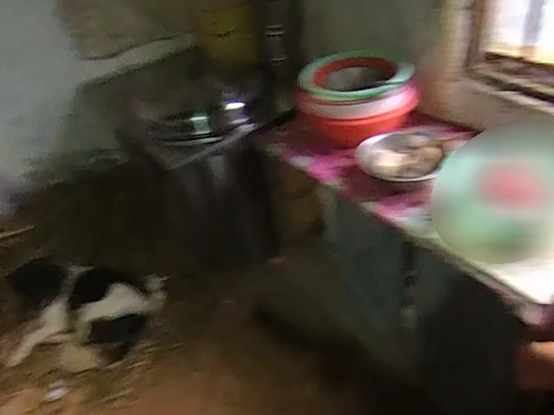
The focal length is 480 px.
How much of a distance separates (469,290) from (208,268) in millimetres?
1045

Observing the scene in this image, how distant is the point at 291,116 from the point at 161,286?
952 millimetres

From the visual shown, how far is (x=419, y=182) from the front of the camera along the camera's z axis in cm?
120.3

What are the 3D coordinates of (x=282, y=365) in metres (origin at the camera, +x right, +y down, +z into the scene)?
(0.022, 0.562, 1.685)

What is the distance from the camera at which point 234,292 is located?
2.082 m

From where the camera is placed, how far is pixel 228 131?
5.423ft

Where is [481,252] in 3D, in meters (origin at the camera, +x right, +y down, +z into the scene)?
(0.465, 0.104, 1.072)

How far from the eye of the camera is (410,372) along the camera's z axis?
1.576m

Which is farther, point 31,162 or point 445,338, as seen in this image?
point 31,162

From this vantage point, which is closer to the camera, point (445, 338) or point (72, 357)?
point (445, 338)

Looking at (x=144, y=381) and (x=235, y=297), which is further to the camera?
(x=235, y=297)

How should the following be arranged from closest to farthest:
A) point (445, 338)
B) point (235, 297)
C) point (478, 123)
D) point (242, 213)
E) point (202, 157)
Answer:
point (478, 123) < point (445, 338) < point (202, 157) < point (242, 213) < point (235, 297)

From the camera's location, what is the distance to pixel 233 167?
5.722 ft

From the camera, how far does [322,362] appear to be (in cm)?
167.4

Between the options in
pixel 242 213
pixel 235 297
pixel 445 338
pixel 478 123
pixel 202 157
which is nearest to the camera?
pixel 478 123

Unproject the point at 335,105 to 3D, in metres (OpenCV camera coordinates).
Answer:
(0.169, -0.291, 1.369)

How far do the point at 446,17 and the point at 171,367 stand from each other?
145.4 cm

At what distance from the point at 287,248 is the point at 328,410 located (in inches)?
26.97

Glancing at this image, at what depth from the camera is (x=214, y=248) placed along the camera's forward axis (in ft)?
6.541

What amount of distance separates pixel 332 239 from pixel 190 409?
85.3 cm

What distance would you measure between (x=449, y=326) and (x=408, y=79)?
814mm

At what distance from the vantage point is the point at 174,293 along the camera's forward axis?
2016 millimetres

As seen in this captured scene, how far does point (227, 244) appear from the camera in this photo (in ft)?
6.511
